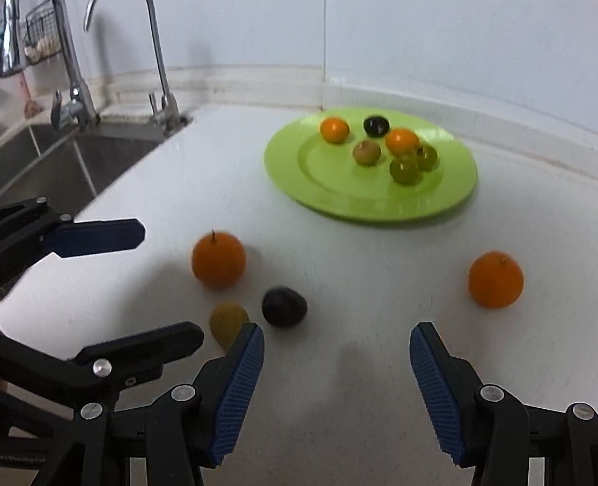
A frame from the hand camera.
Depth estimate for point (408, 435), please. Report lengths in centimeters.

From where the picture was taken, point (408, 435) is about 15.2 centimeters away.

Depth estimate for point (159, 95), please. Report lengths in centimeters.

From where the picture was taken, point (159, 95) is about 53.1 centimeters away.

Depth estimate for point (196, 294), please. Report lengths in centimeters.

From where the picture was taken, point (196, 294) is about 23.2 centimeters away.

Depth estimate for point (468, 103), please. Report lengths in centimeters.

From where the picture was taken, point (468, 103) is about 35.5 centimeters away.

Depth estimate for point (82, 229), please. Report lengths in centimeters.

From where the picture was taken, point (82, 229) is about 15.0 centimeters away.

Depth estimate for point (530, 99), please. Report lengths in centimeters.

From where the picture was taken, point (530, 99) is about 31.3 centimeters away.

